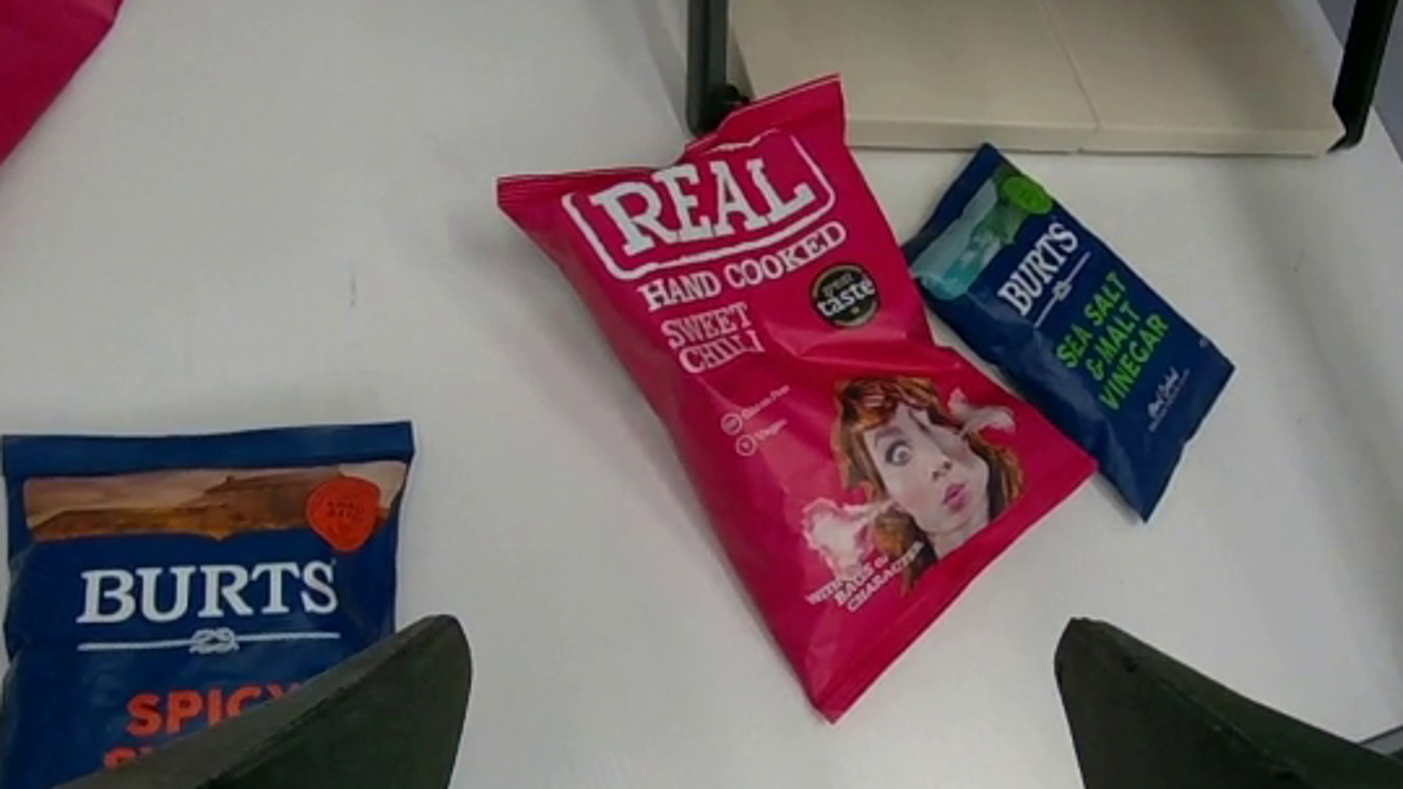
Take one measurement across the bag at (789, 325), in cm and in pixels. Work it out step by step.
Real size ≈ 23.2 cm
Endpoints: (682, 154), (958, 592)
Size in the image = √((958 - 682)² + (592 - 154)²) = 518 px
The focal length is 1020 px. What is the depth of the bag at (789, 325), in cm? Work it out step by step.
Depth = focal length × real size / size in the image = 1020 × 23.2 / 518 = 45.7 cm
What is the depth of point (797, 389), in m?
0.43
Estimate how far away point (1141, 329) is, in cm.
56.3
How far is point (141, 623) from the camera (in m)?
0.33
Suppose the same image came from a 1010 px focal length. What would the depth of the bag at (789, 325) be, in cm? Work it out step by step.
Depth = focal length × real size / size in the image = 1010 × 23.2 / 518 = 45.2 cm
